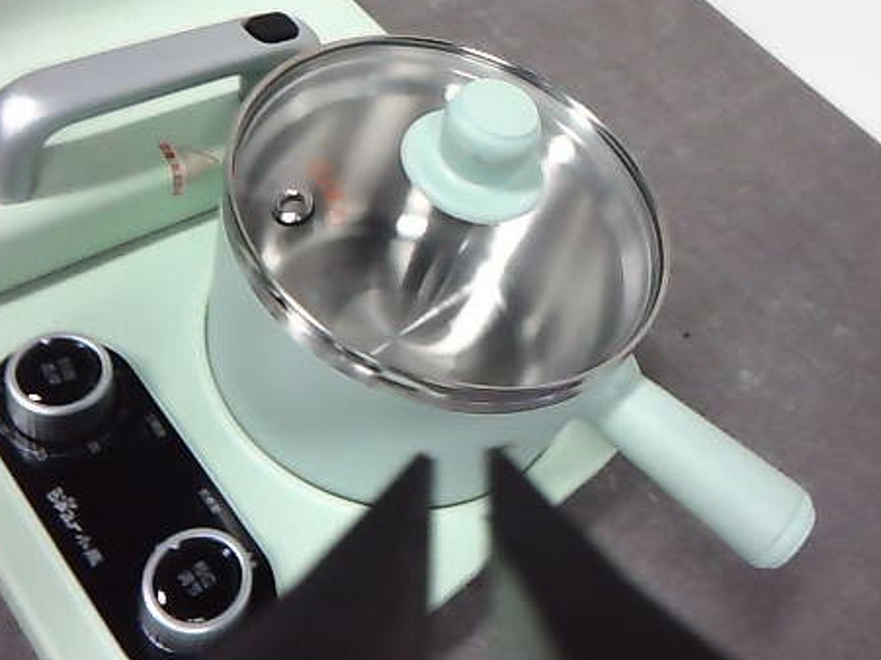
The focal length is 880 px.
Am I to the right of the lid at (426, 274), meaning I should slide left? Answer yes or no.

yes

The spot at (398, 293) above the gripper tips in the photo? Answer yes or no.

yes

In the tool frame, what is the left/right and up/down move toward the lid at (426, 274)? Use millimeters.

left by 12 mm; down by 54 mm

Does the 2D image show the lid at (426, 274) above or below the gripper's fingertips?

above

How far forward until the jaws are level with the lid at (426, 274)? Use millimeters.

217 mm

